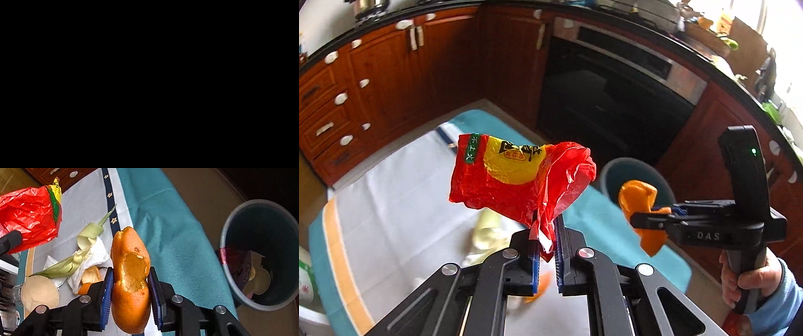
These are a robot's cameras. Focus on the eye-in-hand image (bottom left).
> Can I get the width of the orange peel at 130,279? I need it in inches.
Approx. 0.9 in
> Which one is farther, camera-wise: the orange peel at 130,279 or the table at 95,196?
The table
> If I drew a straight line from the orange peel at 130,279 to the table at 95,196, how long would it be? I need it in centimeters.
Approx. 33.6 cm
